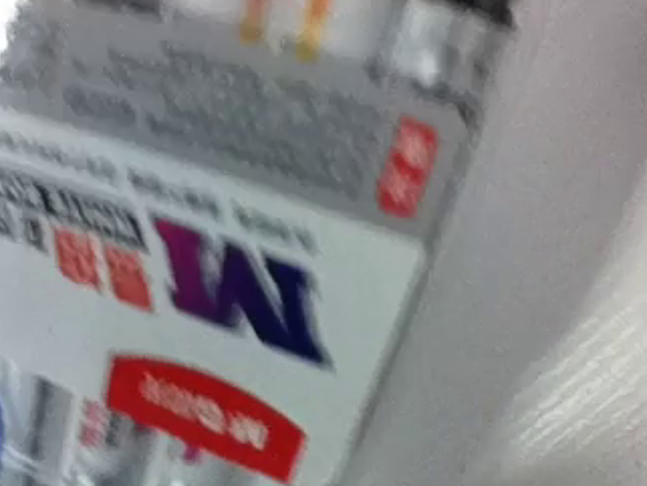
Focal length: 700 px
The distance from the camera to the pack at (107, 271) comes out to 7.0 cm.
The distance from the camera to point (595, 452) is 9.6 cm.
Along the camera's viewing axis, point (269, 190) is 6.6 cm out.
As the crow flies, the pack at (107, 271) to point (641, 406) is 7.6 cm.
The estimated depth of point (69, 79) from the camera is 6.6 cm.
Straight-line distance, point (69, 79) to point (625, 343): 8.2 cm.
